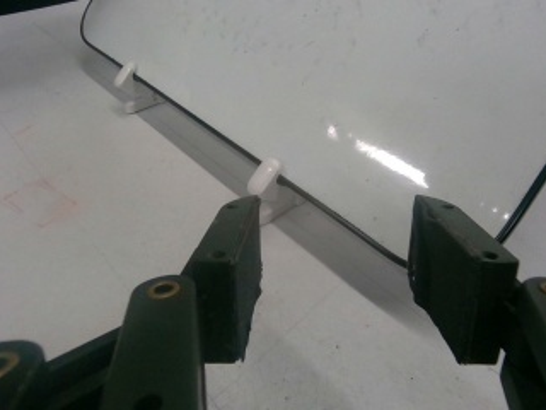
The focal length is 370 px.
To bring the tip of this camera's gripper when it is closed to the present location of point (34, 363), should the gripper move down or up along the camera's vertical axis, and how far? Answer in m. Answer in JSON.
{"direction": "down", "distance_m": 0.017}

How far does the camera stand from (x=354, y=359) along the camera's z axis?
0.160 metres

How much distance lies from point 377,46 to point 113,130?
0.210m

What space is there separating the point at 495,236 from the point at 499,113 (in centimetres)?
5.3

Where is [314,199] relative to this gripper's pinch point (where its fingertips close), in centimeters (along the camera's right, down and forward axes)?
(0.3, -0.9, 7.6)

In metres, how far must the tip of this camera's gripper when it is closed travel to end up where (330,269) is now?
0.088

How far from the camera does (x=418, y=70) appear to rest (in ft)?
0.566

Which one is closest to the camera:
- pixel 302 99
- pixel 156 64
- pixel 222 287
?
pixel 222 287

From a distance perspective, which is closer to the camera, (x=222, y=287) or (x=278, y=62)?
(x=222, y=287)

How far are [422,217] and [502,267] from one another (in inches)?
1.05

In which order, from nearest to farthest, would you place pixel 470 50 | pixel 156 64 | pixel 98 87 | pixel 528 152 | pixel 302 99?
pixel 528 152, pixel 470 50, pixel 302 99, pixel 156 64, pixel 98 87

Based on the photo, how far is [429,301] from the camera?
8.8 cm

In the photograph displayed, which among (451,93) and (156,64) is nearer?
(451,93)

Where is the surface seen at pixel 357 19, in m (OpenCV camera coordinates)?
(0.046, -0.100, 0.197)

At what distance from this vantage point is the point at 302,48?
0.213 metres

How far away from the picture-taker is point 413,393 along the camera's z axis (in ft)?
0.485

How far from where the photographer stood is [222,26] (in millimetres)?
254

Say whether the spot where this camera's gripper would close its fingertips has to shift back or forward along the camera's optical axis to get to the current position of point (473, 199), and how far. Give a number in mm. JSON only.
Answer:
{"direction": "forward", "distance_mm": 37}

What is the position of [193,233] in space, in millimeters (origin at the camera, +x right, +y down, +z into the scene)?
(-45, 16, 218)

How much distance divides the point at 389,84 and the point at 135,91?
0.692 ft

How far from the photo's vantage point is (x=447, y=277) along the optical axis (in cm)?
7.9

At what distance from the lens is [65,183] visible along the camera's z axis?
255 mm

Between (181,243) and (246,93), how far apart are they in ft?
0.320

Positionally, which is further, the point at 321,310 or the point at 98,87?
the point at 98,87

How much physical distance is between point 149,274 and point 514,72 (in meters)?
0.198

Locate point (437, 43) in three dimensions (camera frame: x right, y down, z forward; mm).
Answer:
(79, -77, 170)

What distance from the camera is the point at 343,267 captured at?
19.4cm
